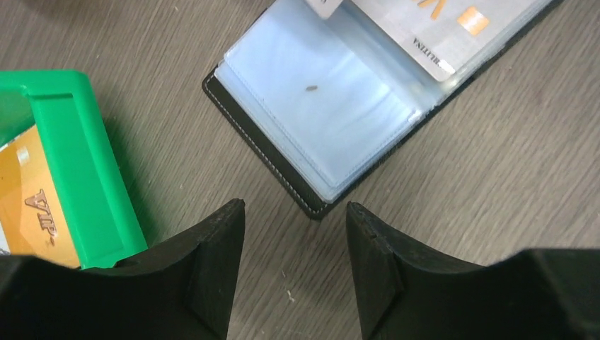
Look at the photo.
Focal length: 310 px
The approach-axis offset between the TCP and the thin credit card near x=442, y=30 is 5.3 cm.
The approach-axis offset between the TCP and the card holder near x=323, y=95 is 4.3 cm.
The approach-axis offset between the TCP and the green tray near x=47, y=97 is 4.9 cm.
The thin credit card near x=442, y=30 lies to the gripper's right.
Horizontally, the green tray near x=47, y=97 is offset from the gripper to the left.
